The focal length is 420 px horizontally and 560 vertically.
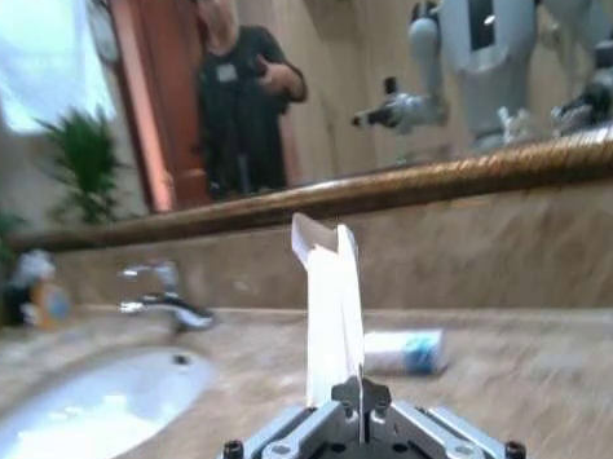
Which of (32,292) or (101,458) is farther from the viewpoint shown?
(32,292)

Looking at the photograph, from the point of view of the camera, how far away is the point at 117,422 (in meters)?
0.659

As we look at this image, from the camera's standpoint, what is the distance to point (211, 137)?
1934mm

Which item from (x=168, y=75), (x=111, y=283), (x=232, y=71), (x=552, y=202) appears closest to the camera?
(x=552, y=202)

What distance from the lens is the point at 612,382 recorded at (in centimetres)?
40.4

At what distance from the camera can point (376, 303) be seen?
0.705 metres

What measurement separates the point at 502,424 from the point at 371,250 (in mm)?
333

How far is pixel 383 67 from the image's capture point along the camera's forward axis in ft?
9.371

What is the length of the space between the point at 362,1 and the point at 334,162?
0.927m

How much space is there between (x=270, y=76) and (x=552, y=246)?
1.475m

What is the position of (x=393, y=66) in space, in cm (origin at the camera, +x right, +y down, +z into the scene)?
(58.2, -80.6, 279.6)

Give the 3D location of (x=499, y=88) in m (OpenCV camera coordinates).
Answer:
(0.577, -0.315, 1.230)

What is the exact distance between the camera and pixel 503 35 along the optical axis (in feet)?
3.941

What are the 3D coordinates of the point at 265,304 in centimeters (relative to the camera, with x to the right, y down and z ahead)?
(-8.2, 11.5, 86.3)

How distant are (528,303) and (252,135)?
149.5cm

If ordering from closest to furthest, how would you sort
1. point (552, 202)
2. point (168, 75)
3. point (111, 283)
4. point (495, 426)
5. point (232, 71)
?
point (495, 426)
point (552, 202)
point (111, 283)
point (232, 71)
point (168, 75)

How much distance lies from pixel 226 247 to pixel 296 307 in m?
0.194

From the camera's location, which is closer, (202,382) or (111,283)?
(202,382)

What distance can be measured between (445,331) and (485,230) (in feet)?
0.400

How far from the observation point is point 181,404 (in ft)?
2.081

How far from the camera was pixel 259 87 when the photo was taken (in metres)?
1.887

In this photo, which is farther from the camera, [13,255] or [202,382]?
[13,255]

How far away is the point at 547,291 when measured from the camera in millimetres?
542
